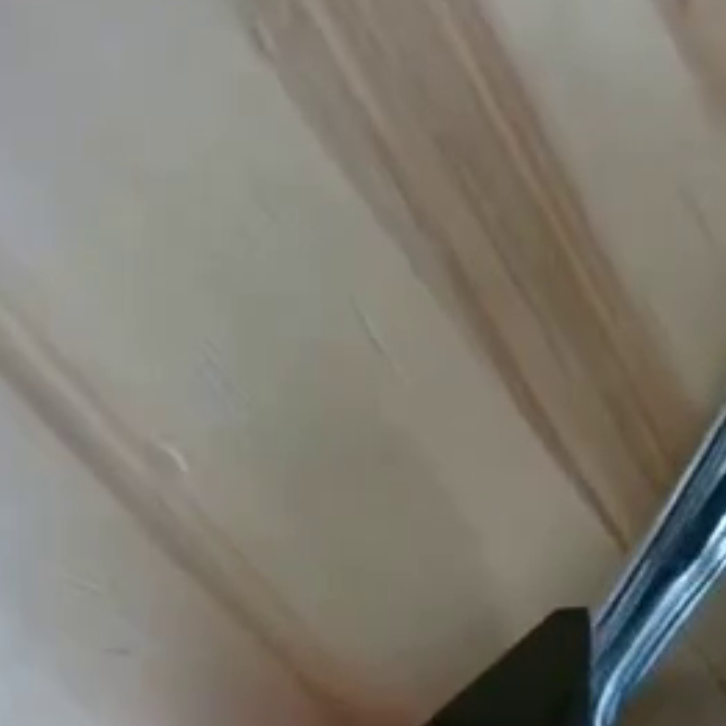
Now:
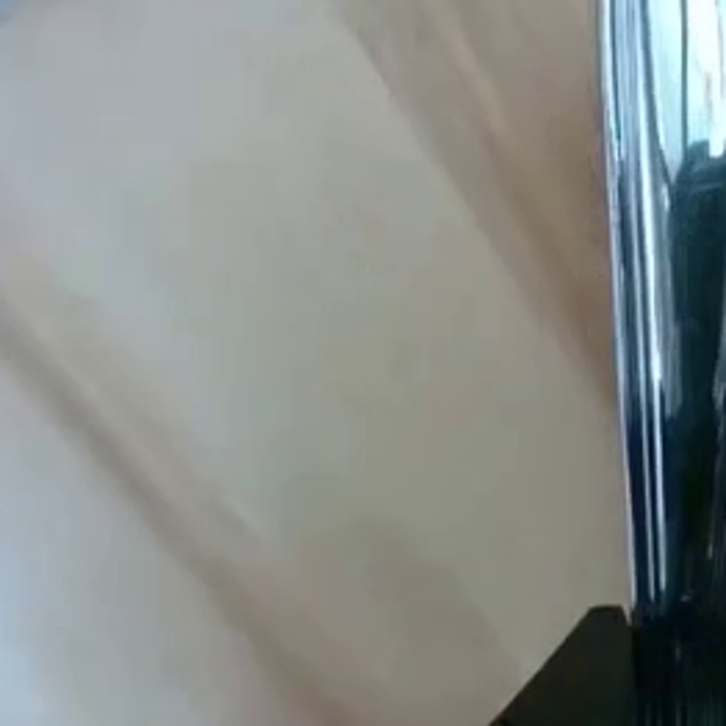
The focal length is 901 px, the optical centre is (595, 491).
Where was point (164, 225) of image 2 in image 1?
[90, 203]
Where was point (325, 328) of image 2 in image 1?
[240, 291]
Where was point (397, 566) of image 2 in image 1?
[314, 498]
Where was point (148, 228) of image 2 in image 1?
[75, 206]
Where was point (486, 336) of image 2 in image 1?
[381, 296]
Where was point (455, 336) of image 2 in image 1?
[355, 296]
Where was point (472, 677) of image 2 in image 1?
[385, 592]
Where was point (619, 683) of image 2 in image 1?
on the gripper
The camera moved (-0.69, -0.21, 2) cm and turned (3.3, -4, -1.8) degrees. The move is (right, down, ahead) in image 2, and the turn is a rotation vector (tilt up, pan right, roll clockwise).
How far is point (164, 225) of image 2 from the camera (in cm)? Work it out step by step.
Same point in image 1: (90, 203)
Lens distortion: small
Without the rotation = (90, 203) rotated by (-3.3, 4, 1.8) degrees = (185, 254)
Disparity in y = 254 - 225 = 29 px
Pixels from centre = 254 - 491 = -237 px
Depth = (focal length * move down - pixels from centre * move ahead) / disparity = (901 * (-0.21) - (-237) * 2) / 29 = (-189.21 - (-474)) / 29 = 284.79 / 29 = 9.8 cm
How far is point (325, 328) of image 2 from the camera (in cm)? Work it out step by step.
Same point in image 1: (240, 291)
Lens distortion: small
Without the rotation = (240, 291) rotated by (-3.3, 4, 1.8) degrees = (320, 339)
Disparity in y = 339 - 328 = 11 px
Pixels from centre = 339 - 491 = -152 px
Depth = (focal length * move down - pixels from centre * move ahead) / disparity = (901 * (-0.21) - (-152) * 2) / 11 = (-189.21 - (-304)) / 11 = 114.79 / 11 = 10.4 cm
